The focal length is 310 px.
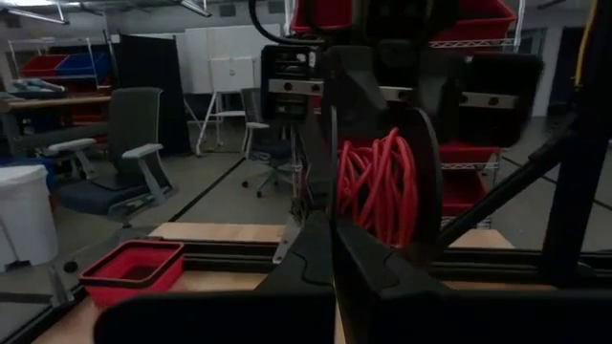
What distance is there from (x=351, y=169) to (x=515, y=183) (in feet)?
1.359

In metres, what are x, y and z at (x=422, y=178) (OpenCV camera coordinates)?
(0.043, 0.001, 0.116)

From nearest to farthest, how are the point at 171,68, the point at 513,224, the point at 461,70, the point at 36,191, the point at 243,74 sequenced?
the point at 461,70 < the point at 36,191 < the point at 513,224 < the point at 171,68 < the point at 243,74

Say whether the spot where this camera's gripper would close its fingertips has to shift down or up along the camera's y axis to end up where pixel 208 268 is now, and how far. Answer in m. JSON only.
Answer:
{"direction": "down", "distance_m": 0.143}

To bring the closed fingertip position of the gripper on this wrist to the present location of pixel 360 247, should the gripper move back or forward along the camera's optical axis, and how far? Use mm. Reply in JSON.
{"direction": "back", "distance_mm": 31}

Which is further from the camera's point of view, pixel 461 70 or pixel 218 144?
pixel 218 144

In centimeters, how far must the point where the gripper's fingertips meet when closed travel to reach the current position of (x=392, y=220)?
2.2

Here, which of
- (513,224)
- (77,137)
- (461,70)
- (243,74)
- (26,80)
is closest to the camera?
(461,70)

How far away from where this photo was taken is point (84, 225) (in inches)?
96.71

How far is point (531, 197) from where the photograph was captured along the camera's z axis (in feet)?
8.894

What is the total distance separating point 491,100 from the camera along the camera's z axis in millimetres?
211

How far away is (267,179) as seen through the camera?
10.253 feet

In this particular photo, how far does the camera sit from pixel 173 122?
415.8 centimetres

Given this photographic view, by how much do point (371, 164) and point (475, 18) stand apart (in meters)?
1.743

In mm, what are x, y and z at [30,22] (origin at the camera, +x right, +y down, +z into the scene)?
(-4263, -2336, 4712)

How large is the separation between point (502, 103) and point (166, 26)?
563.9 centimetres

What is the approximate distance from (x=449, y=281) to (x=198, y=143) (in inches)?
181.03

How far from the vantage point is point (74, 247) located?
212.4 centimetres

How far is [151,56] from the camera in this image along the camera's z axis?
3.836m

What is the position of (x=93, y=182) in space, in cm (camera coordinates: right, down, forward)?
(-135.7, 4.7, 193.9)

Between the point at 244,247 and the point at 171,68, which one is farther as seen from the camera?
the point at 171,68

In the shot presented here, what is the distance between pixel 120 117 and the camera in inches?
76.35

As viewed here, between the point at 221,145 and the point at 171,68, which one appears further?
the point at 221,145

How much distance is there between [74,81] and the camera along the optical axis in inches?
160.00

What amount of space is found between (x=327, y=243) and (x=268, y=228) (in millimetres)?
602

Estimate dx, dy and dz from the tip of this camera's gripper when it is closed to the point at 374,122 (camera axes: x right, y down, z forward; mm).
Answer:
(25, -46, 54)

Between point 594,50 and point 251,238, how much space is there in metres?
0.595
